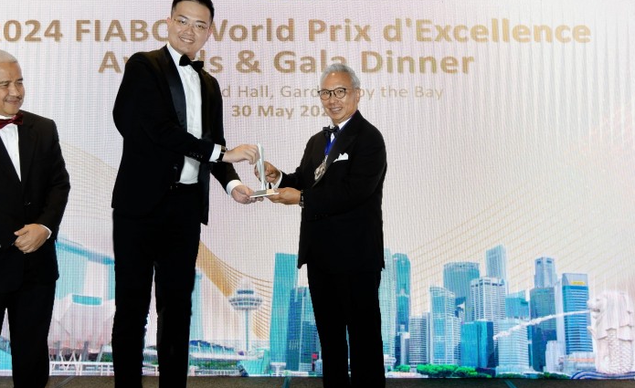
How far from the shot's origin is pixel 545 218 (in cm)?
419

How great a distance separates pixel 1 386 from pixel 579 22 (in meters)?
3.81

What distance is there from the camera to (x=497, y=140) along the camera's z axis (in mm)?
4199

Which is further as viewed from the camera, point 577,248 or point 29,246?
point 577,248

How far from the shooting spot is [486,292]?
4.17 m

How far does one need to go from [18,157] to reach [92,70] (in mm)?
1403

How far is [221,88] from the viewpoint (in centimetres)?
416

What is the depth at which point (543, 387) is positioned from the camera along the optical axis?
12.9 ft

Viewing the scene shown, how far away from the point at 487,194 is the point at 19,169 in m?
2.55

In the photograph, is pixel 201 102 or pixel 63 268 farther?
pixel 63 268

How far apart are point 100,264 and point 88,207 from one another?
1.10 ft

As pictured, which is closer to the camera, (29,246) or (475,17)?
(29,246)

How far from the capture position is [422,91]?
165 inches

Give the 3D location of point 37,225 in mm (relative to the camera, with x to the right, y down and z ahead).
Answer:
(-1121, 124, 2849)

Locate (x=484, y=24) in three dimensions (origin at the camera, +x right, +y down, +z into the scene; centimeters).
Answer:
(96, -98, 420)

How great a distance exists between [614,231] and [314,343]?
5.97ft

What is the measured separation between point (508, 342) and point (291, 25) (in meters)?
2.19

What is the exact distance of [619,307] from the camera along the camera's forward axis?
13.7 feet

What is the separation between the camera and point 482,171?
165 inches

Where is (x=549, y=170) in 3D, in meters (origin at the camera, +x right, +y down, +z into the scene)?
(1.33, -0.14, 4.20)

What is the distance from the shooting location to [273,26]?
4170 mm
